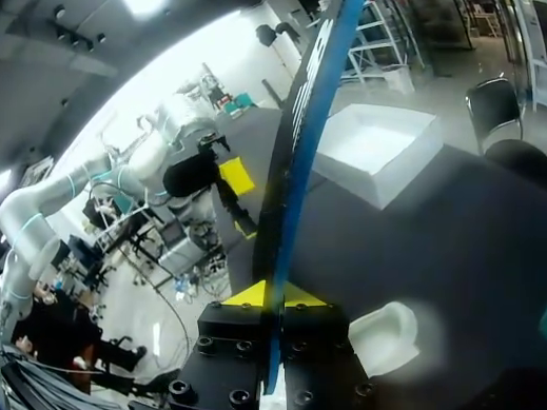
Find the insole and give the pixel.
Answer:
[311, 103]

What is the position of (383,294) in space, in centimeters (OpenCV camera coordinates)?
(18.8, 15.6, 32.9)

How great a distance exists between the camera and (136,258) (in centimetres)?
307.2

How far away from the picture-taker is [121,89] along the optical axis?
342.7cm

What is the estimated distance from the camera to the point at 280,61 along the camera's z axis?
163.89 inches

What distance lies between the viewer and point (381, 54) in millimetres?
3011

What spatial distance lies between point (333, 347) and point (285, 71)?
17.088 feet

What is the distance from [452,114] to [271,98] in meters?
3.84

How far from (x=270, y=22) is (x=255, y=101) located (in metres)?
1.92

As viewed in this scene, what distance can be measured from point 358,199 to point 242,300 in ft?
1.62

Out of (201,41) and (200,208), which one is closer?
(200,208)

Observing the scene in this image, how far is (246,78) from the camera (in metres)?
4.19

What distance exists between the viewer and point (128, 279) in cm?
272.5

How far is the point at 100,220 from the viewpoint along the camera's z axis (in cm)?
353.8

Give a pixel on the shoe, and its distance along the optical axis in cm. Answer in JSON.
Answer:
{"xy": [385, 330], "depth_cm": 22.7}

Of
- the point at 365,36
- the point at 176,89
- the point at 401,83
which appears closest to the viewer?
the point at 176,89

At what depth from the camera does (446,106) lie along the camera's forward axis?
5.755ft

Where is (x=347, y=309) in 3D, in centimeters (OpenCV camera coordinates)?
(12.9, 18.5, 34.8)

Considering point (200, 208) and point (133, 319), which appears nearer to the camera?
point (133, 319)
